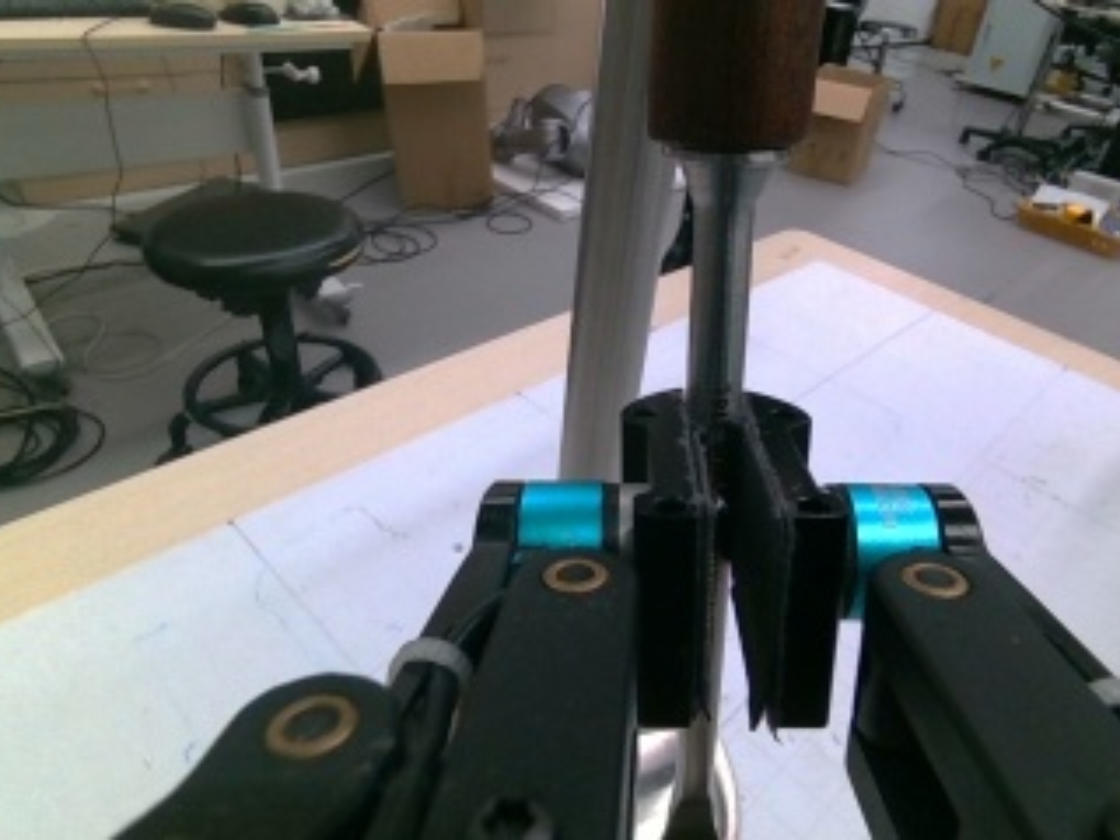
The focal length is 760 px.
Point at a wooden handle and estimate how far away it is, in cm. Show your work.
Location: (733, 61)
Opposite edges: (652, 77), (813, 77)
Size in pixels = 813 - 652 = 161 px
Physical size ≈ 1.9 cm
Depth = focal length · physical size / size in pixels = 760 · 1.9 / 161 = 9.0 cm
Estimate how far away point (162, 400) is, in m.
1.509
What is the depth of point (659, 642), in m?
0.082
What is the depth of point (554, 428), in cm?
50.2
